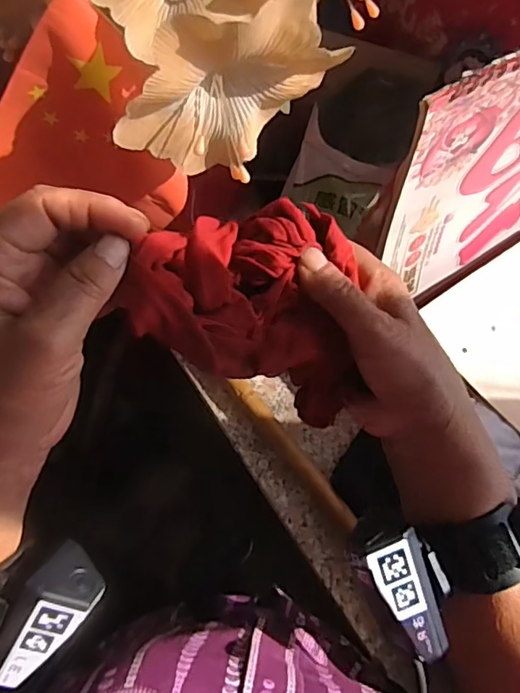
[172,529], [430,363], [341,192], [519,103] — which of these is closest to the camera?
[430,363]

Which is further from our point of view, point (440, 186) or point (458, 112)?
point (440, 186)

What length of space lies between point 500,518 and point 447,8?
0.359 metres

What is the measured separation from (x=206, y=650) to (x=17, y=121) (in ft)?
0.998

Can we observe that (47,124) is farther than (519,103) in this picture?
No

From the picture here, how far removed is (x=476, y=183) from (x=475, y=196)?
26 mm

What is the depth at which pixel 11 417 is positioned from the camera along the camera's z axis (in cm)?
21.2

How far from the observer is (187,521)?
1.246 metres

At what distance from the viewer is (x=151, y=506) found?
1232 millimetres

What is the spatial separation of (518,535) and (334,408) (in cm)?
11.1

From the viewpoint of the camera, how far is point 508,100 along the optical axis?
1.129 ft

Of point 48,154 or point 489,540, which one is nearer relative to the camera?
point 489,540

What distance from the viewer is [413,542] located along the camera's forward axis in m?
0.285

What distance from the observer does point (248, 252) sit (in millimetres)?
275

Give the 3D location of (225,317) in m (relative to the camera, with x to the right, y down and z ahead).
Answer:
(-0.016, -0.016, 0.262)

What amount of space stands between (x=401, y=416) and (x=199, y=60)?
0.202m

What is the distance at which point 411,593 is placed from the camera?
28.6 centimetres

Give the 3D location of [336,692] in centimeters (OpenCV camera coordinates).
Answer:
(3.7, 16.7, 28.5)

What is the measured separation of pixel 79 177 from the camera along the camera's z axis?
349 mm

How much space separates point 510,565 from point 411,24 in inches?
15.58

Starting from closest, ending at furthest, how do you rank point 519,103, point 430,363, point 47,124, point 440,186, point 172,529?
point 430,363
point 47,124
point 519,103
point 440,186
point 172,529

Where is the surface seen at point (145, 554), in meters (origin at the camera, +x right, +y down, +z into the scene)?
(-0.245, 0.437, 1.231)

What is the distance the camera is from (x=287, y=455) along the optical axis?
545 millimetres
